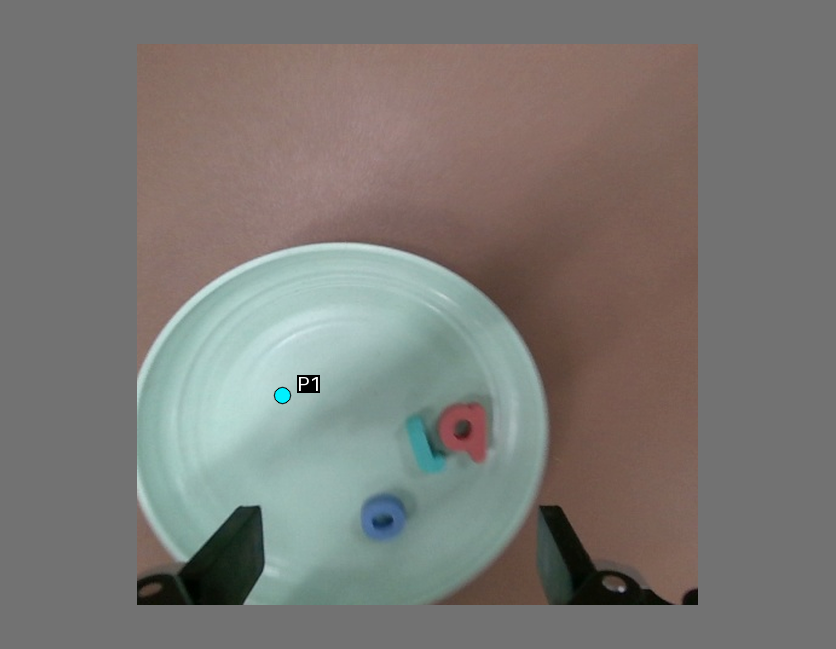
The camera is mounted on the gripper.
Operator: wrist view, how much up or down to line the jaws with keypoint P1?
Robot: up 2.8 cm
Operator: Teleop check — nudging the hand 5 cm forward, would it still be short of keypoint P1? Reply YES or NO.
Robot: YES
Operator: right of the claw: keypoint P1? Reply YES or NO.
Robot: NO
